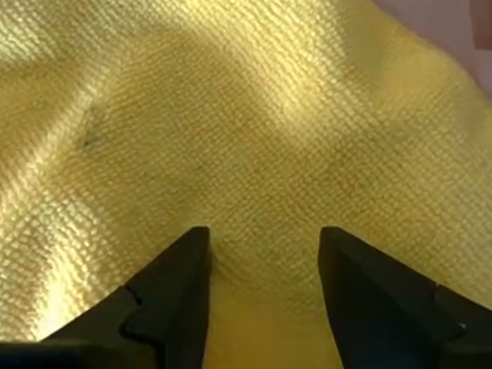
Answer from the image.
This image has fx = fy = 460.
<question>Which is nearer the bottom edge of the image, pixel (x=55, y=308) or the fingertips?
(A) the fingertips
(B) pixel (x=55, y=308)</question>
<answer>(B)</answer>
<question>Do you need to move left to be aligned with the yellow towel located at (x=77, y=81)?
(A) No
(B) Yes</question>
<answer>(B)</answer>
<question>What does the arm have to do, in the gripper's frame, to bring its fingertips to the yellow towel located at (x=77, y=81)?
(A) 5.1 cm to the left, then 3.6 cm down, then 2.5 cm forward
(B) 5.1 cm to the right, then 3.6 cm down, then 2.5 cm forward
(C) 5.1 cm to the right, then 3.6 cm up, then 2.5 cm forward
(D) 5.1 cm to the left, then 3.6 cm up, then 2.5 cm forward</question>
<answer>(D)</answer>
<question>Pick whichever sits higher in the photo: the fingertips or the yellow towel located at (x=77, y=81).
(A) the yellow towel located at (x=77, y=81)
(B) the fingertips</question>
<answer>(A)</answer>
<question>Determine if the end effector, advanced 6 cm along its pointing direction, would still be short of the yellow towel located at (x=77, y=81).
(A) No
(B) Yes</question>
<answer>(A)</answer>
